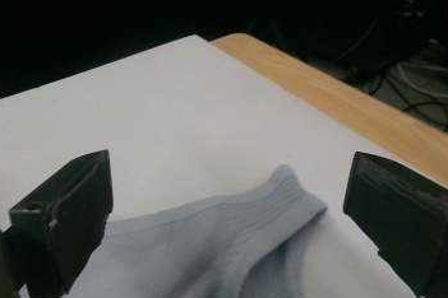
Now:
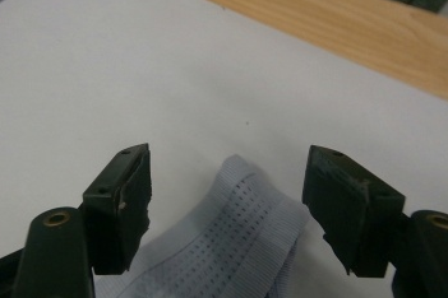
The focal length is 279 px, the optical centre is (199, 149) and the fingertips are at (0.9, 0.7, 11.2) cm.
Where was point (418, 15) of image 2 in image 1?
[418, 125]
